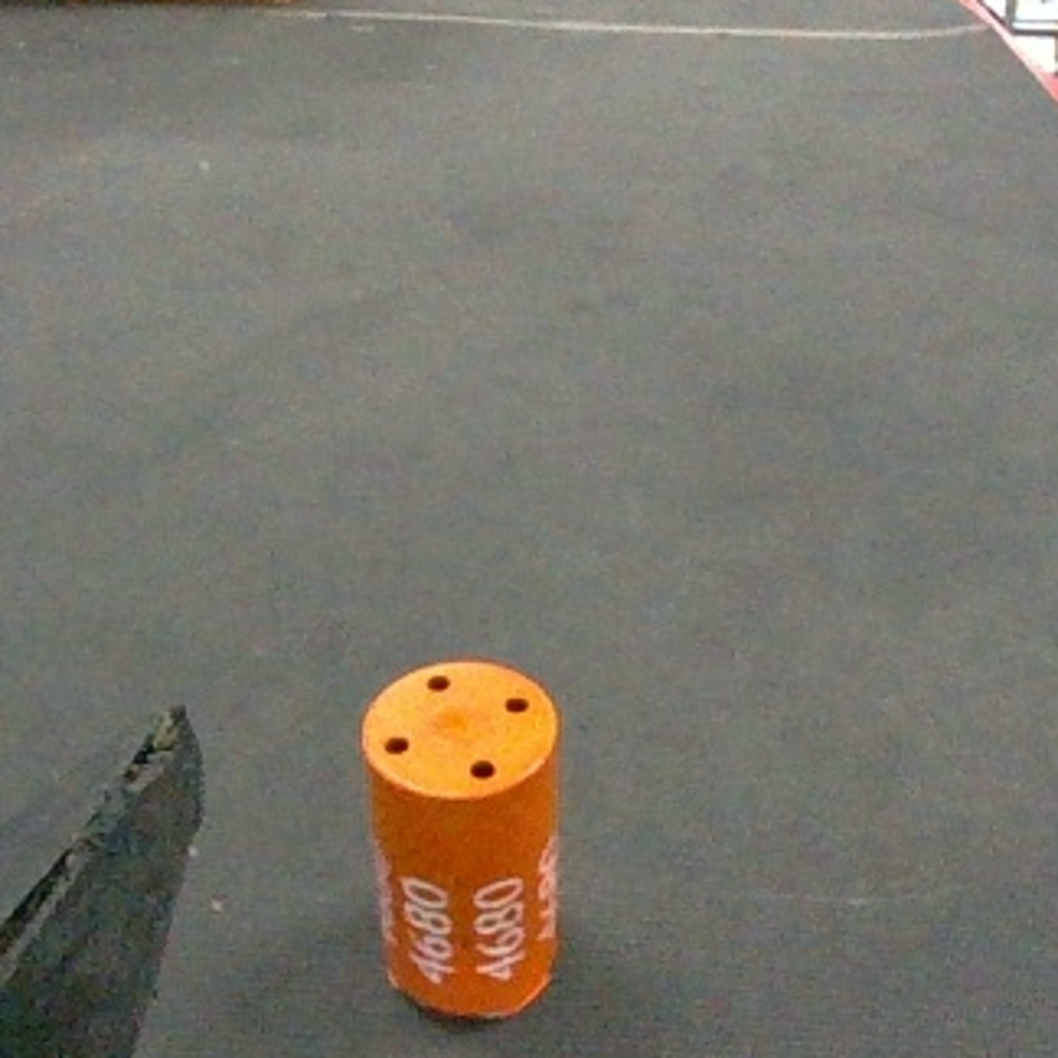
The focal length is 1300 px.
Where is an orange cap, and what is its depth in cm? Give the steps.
Pixel: (458, 742)
Opposite edges: (460, 664), (460, 1013)
Size in the image = 1013 − 664 = 349 px
Physical size ≈ 8.7 cm
Distance from the camera = focal length × physical size ÷ size in the image = 1300 × 8.7 ÷ 349 = 32.4 cm
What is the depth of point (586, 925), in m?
0.351
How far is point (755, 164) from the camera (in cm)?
95.2
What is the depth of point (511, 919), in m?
0.308
